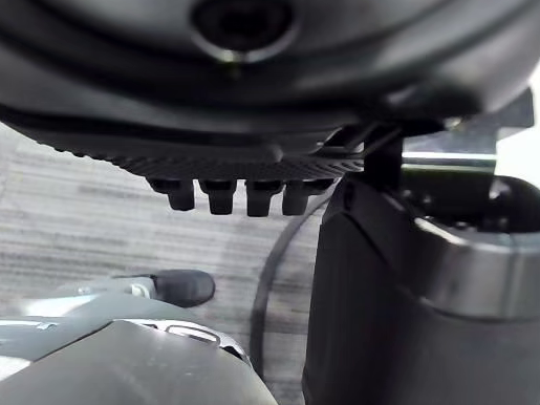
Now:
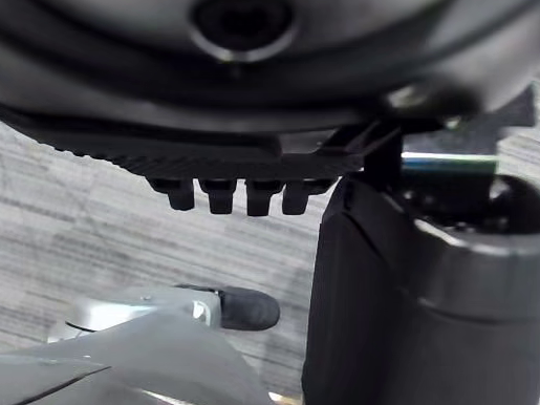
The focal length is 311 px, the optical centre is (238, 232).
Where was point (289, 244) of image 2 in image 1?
[216, 222]
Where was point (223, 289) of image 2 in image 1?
[156, 273]
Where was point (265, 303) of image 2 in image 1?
[199, 281]
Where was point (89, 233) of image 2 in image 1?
[6, 242]
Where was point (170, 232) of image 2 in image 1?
[94, 228]
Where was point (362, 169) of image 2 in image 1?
on the gripper
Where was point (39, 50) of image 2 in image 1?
on the gripper
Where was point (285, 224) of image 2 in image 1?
hidden
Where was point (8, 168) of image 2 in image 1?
out of view
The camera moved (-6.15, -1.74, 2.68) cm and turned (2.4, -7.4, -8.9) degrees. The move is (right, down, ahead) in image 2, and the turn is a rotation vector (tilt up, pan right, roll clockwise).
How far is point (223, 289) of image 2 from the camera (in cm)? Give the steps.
Match in image 1: (156, 273)
Lens distortion: small
With the camera's turn undone = (156, 273) rotated by (-2.4, 7.4, 8.9) degrees = (191, 275)
Shift in x = 191 − 223 = -32 px
Pixels from centre = 191 − 238 = -47 px
Depth = (focal length × move right − pixels from centre × move ahead) / shift = (311 × (-6.15) − (-47) × 2.68) / (-32) = (-1912.65 − (-125.96)) / (-32) = -1786.69 / (-32) = 55.8 cm
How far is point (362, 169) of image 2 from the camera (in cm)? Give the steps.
Match in image 1: it moves with the camera, so can't triangulate
Depth by eye ≈ 6.3 cm
